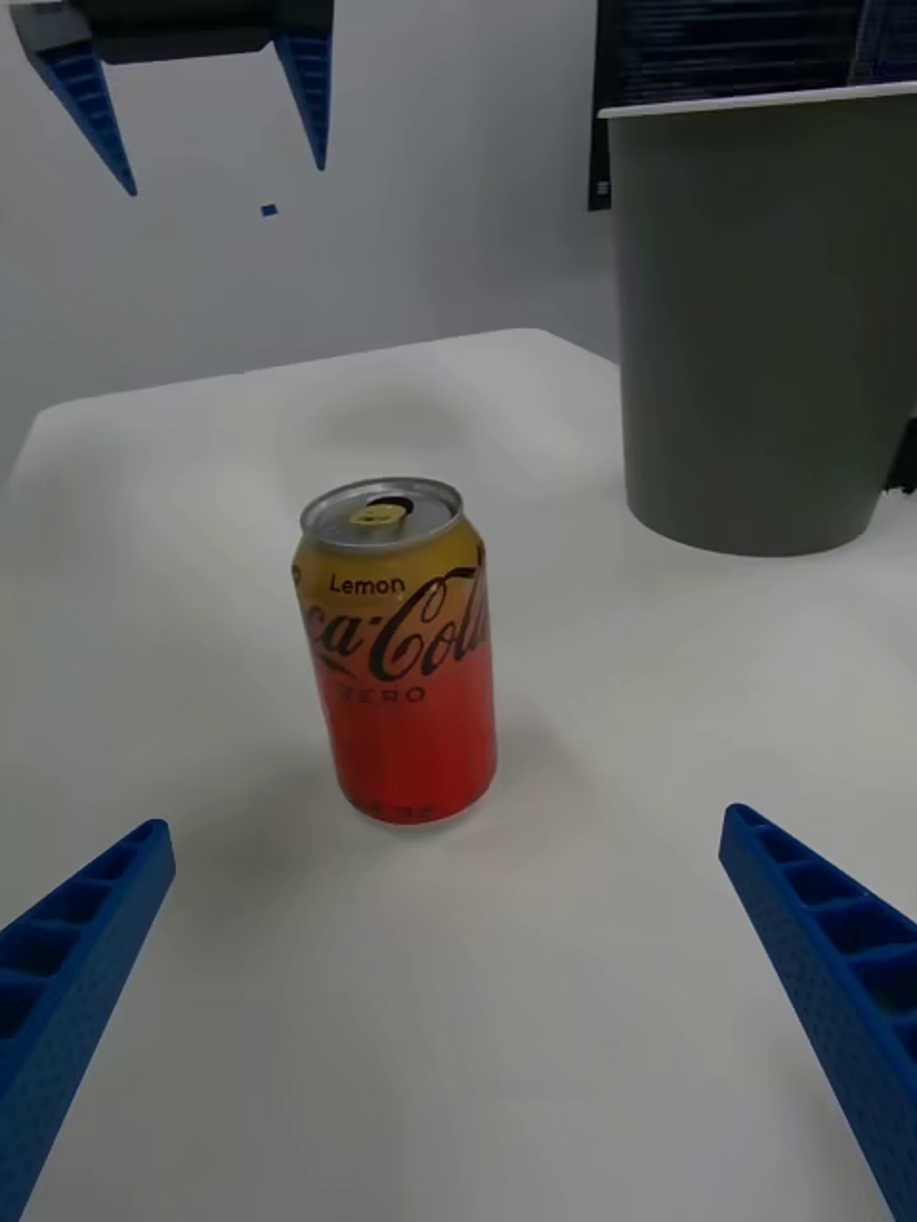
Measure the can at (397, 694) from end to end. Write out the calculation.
Actual size ≈ 13.0 cm
Edges: (383, 480), (406, 825)
Apparent size = √((406 − 383)² + (825 − 480)²) = 346 px
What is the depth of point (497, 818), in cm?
29.4
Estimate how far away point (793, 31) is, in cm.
132.7
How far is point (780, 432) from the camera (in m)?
0.404
